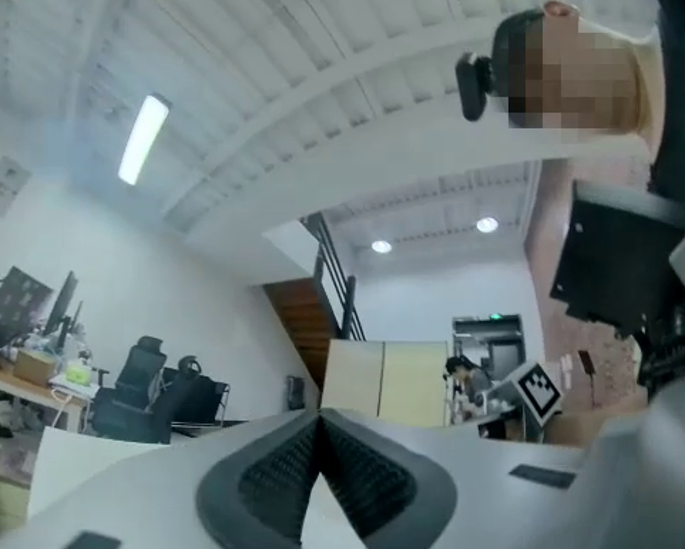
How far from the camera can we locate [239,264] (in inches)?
138.53

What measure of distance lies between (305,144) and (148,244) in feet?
9.232

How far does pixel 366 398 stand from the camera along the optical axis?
3.157 metres

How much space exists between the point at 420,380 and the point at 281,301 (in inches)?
129.39

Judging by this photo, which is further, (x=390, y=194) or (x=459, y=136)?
(x=390, y=194)

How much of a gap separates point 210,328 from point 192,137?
3.039 metres

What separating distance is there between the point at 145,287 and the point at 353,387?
147.20 inches

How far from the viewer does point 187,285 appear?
10.205 feet

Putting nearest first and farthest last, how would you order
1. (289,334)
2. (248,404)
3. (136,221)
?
(136,221) → (248,404) → (289,334)

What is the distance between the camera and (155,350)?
2003mm

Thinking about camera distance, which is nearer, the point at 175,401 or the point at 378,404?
the point at 175,401

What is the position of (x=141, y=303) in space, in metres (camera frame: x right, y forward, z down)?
(-2.959, 2.370, 0.361)

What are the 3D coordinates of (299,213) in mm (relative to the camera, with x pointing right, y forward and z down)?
(-461, 2307, -683)

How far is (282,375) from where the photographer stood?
15.400 feet

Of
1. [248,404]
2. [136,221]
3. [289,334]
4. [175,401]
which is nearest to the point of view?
[175,401]

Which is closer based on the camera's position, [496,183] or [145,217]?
[145,217]

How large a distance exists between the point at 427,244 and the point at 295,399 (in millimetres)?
7324

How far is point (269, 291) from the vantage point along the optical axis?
4665mm

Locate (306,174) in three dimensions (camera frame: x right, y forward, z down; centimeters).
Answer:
(-33.5, 202.5, -99.3)

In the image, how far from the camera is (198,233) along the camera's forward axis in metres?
2.916

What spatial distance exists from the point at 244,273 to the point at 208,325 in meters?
1.189

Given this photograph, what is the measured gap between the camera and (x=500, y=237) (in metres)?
7.336

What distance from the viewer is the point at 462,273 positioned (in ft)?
24.320
